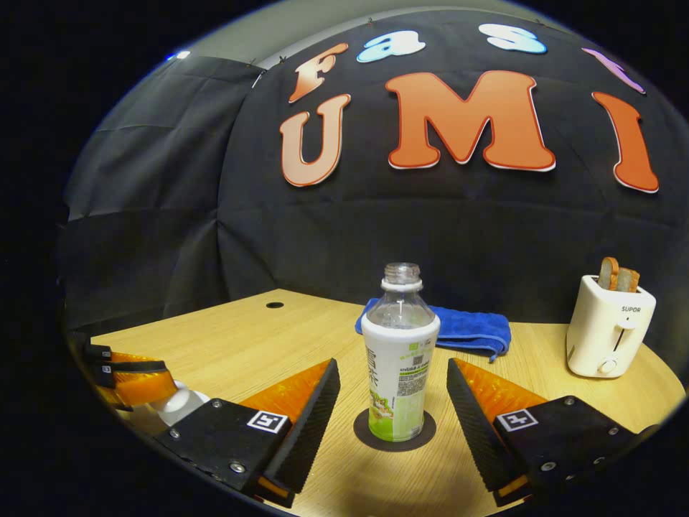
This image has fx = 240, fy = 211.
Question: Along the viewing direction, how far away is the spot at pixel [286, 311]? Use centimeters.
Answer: 55.2 cm

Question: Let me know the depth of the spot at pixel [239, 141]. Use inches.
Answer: 28.4 in

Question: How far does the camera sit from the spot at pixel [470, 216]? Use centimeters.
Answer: 35.9 cm

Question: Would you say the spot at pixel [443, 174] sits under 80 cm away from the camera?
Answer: yes

